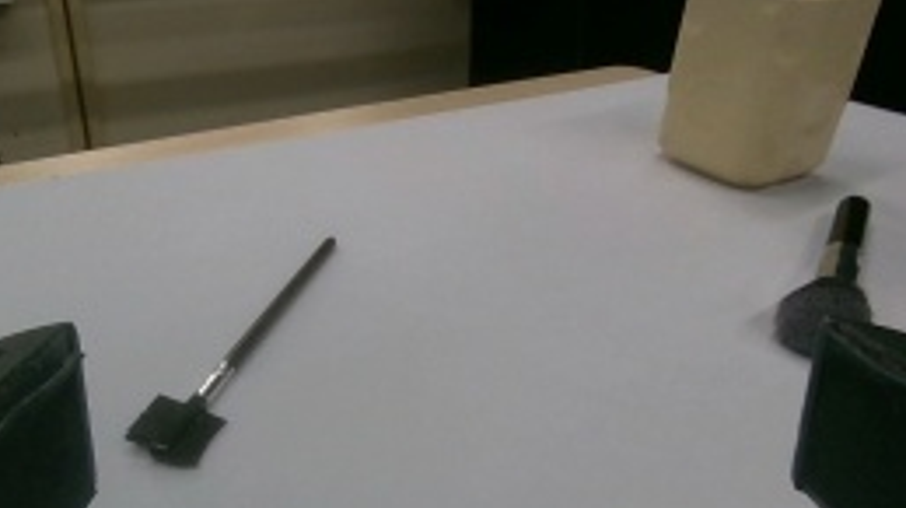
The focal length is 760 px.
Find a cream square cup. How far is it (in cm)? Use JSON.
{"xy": [778, 26], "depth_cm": 39.8}
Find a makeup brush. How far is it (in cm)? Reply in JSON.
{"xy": [827, 299], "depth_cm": 29.4}
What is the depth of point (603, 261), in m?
0.36
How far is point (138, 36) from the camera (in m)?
1.50
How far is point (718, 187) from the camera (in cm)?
45.2
